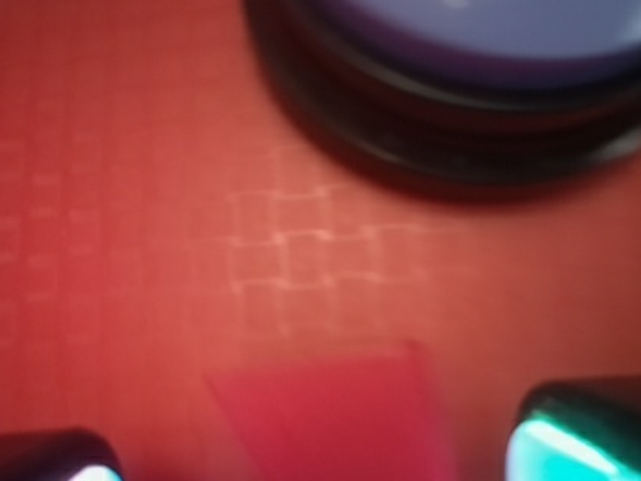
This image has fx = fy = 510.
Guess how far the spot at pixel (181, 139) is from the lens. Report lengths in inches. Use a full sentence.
The spot at pixel (181, 139) sits 3.9 inches from the camera.
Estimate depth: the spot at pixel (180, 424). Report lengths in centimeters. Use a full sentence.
The spot at pixel (180, 424) sits 8.6 centimeters from the camera.
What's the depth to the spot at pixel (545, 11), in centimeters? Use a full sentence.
The z-distance from the camera to the spot at pixel (545, 11) is 6.7 centimeters.
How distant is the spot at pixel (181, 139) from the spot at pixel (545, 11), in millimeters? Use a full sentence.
The spot at pixel (545, 11) and the spot at pixel (181, 139) are 66 millimeters apart.
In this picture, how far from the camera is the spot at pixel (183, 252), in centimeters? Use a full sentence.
Along the camera's viewing axis, the spot at pixel (183, 252) is 9.4 centimeters out.
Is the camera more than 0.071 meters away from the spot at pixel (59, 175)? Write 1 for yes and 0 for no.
1
